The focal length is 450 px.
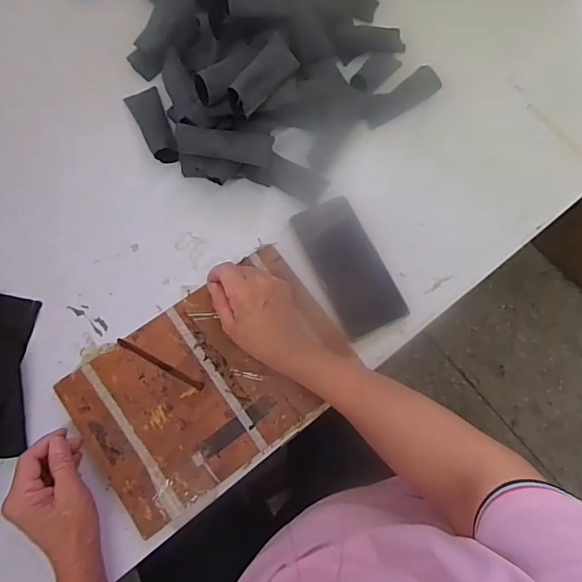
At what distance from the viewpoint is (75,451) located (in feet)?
1.493

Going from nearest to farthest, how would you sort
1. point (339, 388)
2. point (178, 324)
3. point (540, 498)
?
point (540, 498), point (339, 388), point (178, 324)

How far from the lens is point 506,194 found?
22.65 inches

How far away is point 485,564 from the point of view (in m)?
0.252

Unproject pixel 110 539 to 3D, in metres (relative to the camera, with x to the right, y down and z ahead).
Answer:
(-0.174, 0.240, 0.437)

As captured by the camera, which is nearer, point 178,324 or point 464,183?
point 178,324

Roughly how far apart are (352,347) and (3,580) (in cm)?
40.4

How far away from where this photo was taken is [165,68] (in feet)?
1.906

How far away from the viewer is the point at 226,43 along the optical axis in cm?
50.6

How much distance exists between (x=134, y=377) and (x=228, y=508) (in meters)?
0.277

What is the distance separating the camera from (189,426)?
46.4cm

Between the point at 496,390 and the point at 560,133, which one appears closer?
the point at 560,133

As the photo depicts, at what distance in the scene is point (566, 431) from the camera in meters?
1.290

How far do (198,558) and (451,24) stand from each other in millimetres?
831

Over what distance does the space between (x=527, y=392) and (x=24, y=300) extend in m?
1.277

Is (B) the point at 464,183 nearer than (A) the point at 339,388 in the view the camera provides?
No

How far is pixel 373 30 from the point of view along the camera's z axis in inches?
23.53

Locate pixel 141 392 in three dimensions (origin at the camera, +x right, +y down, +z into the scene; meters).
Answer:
(-0.156, 0.105, 0.472)

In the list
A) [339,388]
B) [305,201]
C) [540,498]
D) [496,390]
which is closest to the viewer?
[540,498]

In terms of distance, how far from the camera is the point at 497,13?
2.247ft

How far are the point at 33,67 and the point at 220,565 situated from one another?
70.7cm

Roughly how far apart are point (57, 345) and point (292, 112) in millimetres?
384

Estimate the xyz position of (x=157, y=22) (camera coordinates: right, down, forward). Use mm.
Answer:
(-172, -346, 584)
